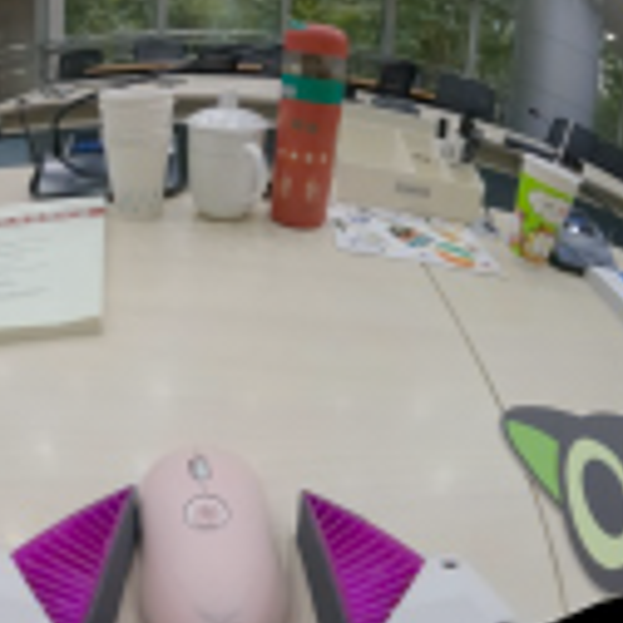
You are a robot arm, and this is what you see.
Prompt: I want to know how far the spot at pixel x=373, y=145 is from the camera. I need it in mm.
Response: 573 millimetres.

Prompt: I want to know how far the spot at pixel x=457, y=259 is from the camera. I need it in mm.
Response: 479 millimetres.

Prompt: I want to know how far the spot at pixel x=210, y=17 is from the camera. I need it in mm.
Response: 3895 millimetres.

Prompt: I want to know how far the spot at pixel x=76, y=398 is from the camera. I need it in mm.
Response: 224 millimetres.

Prompt: I want to know how far the spot at pixel x=501, y=590 is from the camera. I need it in mm.
Response: 172 millimetres.

Prompt: I want to know how far the spot at pixel x=353, y=462 is from the camera. I need it in mm.
Response: 229 millimetres.

Prompt: From the camera, how far is the spot at pixel x=526, y=358, in mm?
Response: 346 millimetres.

